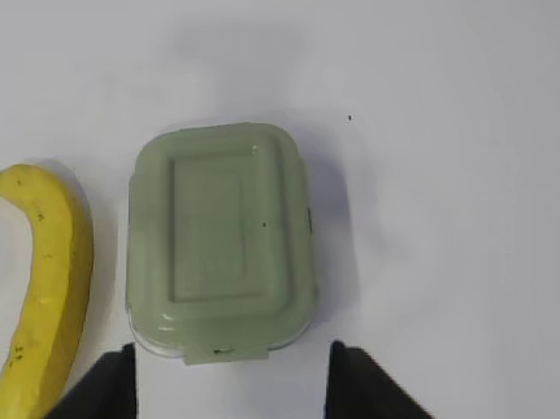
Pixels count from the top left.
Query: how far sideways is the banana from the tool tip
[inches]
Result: Left by 4.1 inches
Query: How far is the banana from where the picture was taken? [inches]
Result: About 14.9 inches
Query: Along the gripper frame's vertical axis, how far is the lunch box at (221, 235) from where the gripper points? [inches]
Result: Down by 2.5 inches
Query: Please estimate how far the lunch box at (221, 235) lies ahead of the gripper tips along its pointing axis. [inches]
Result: About 9.1 inches
